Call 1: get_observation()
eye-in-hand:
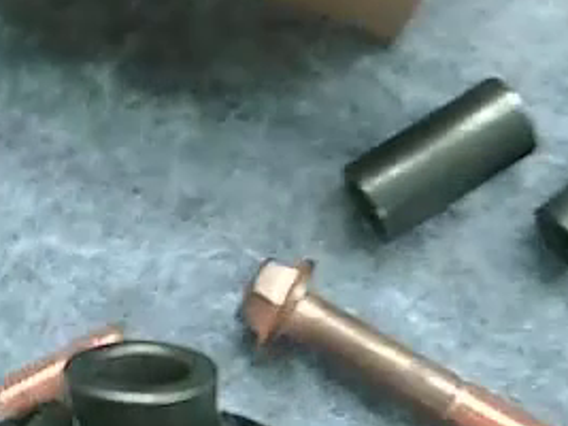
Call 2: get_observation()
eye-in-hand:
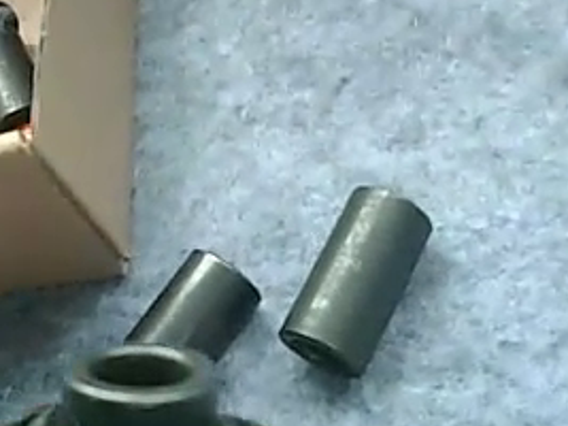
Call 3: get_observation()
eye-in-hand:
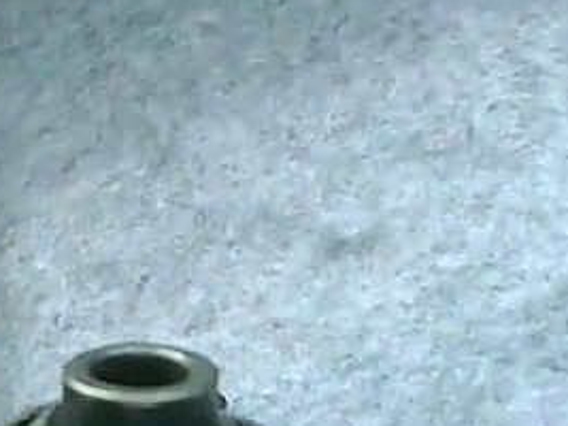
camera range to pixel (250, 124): 27 centimetres
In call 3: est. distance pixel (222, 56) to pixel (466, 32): 7 centimetres
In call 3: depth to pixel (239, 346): 23 centimetres
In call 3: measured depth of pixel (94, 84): 30 centimetres
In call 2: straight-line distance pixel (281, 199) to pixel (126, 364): 10 centimetres
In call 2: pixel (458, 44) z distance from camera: 22 centimetres
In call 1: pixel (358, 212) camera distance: 20 centimetres
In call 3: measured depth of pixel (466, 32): 27 centimetres
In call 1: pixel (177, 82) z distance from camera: 20 centimetres
